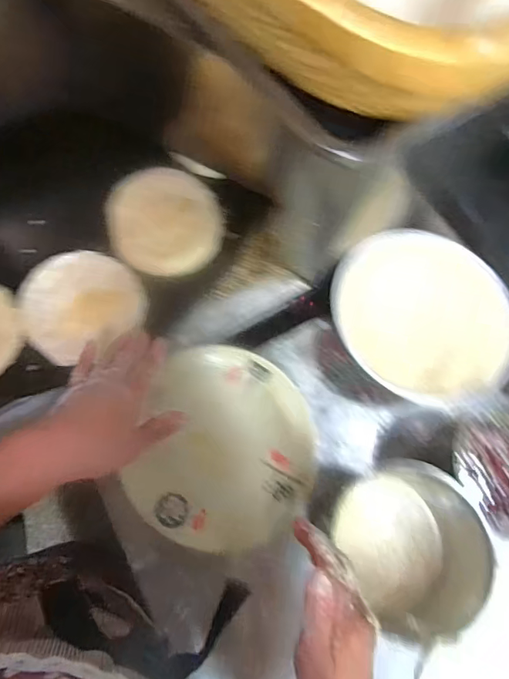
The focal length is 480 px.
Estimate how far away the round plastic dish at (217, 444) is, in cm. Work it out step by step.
Opposite edges: (216, 345), (216, 555)
Real size ≈ 27.6 cm
Apparent size = 555 - 345 = 210 px
Depth = focal length * real size / apparent size = 480 * 27.6 / 210 = 63.1 cm
